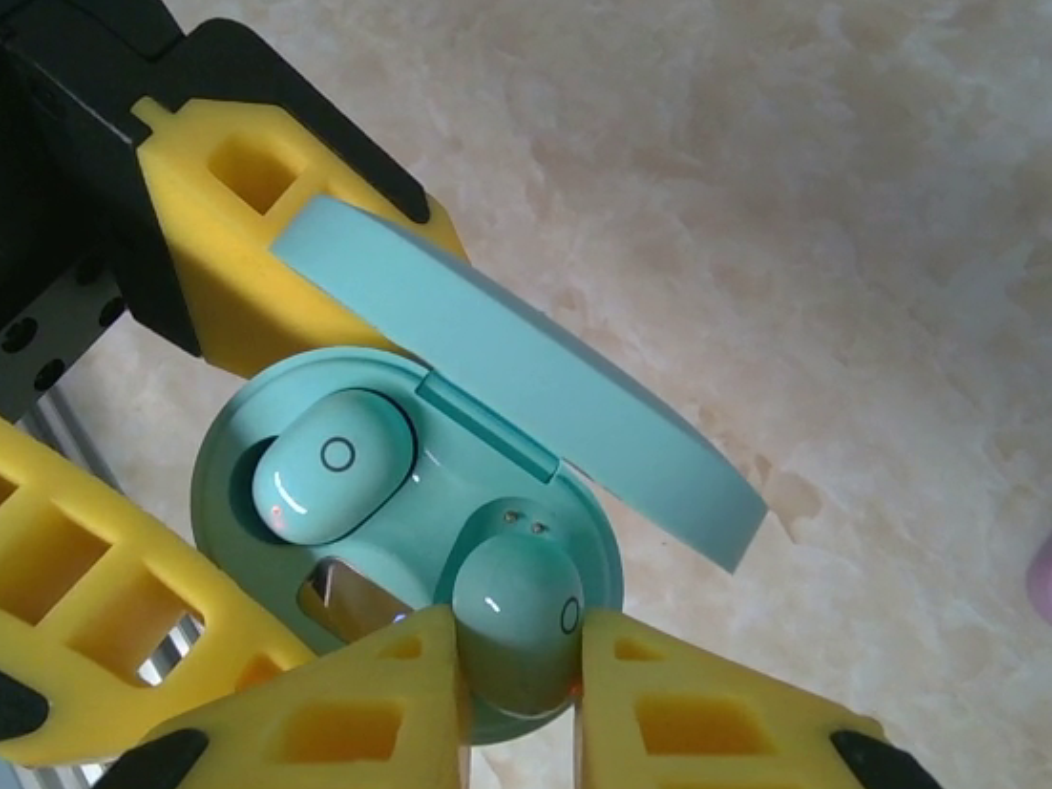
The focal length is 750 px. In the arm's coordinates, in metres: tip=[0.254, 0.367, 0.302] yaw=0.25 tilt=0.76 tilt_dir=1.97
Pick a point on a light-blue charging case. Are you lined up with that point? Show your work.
Light-blue charging case: at (394, 532)
Going straight down, the gripper lands at: (522, 651)
Error right in the picture ≈ -0.015 m
Error up in the picture ≈ 0.014 m
Picture right, in the arm's axes = (cos(yaw), sin(yaw)) = (cos(0.25), sin(0.25)) = (0.969, 0.247)
Picture up, in the arm's axes = (-sin(yaw), cos(yaw)) = (-0.247, 0.969)
Move = error right × picture right + error up × picture up = -0.015 × (0.969, 0.247) + 0.014 × (-0.247, 0.969) = (-0.018, 0.010) m
Target = tip + move = (0.254, 0.367) + (-0.018, 0.010) = (0.236, 0.377) m
Length of the move = √((-0.018)² + 0.010²) = 0.021 m
Lined up (within 0.02 m)? 0.021 ≥ 0.02, so no
